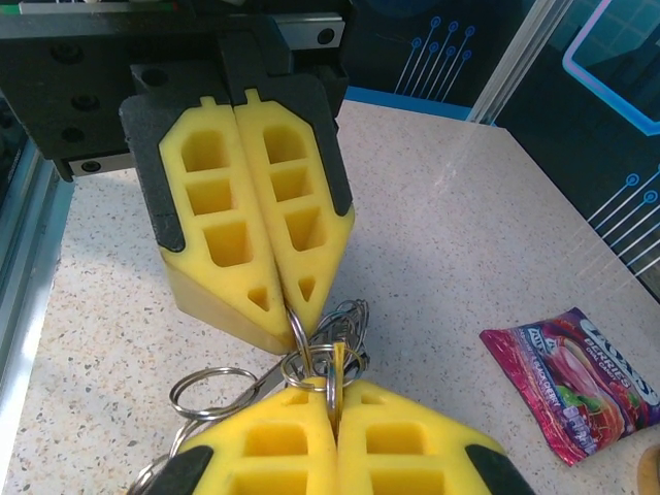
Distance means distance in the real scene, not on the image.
direct distance the spot at (173,162)–the spot at (435,451): 8.2 centimeters
depth at the spot at (284,202): 10.4 centimeters
Euclidean the spot at (3,140)–the spot at (80,44): 33.0 centimeters
